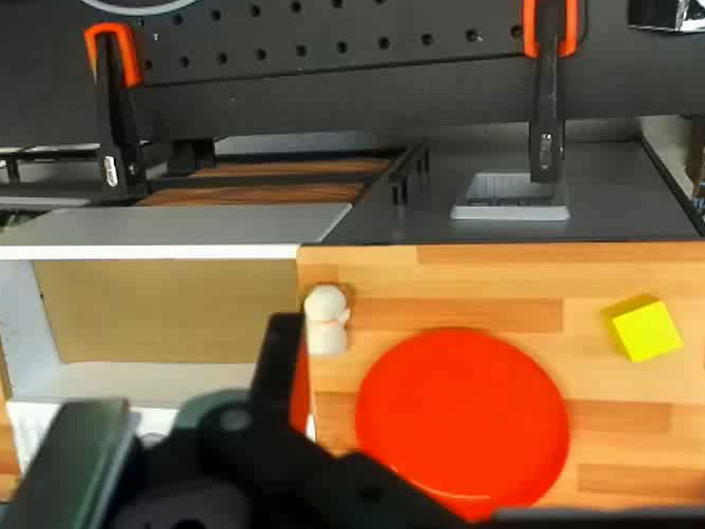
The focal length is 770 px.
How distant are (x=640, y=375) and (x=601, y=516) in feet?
1.867

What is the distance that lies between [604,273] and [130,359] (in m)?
0.525

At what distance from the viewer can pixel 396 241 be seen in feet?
2.134

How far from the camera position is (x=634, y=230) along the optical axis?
631 millimetres

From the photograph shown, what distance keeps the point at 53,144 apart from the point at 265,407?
0.465 m

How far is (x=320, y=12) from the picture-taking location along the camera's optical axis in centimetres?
46.7

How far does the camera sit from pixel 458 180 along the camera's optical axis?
859mm

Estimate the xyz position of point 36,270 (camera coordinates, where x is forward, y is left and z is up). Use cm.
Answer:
(85.0, 33.9, -0.6)

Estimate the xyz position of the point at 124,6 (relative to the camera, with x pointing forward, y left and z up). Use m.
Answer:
(0.491, 0.143, 0.162)

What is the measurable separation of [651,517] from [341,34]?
16.22 inches

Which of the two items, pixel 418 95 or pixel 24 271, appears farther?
pixel 24 271

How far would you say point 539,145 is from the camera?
0.443 m

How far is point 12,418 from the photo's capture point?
2.628 feet

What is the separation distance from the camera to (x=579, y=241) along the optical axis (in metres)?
0.606

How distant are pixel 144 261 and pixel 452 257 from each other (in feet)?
1.163

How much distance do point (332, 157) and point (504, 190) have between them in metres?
0.346

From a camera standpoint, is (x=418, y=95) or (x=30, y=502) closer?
(x=30, y=502)

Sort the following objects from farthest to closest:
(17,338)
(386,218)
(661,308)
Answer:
(17,338)
(386,218)
(661,308)

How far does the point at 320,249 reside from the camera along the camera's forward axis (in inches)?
25.84

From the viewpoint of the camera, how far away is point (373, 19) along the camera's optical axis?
46.0 cm

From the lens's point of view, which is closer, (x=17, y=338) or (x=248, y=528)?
(x=248, y=528)

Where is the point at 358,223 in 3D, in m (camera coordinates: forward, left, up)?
(0.716, -0.006, 0.038)

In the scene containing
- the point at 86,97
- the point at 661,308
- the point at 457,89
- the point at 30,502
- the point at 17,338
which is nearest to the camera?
the point at 30,502
